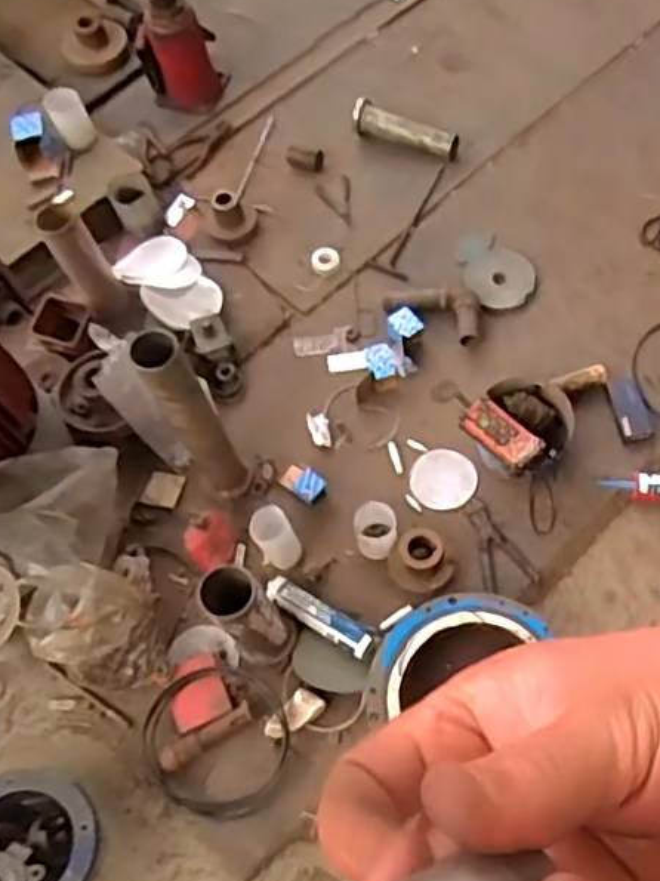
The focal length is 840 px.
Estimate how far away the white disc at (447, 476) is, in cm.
168.8
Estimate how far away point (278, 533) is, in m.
1.51
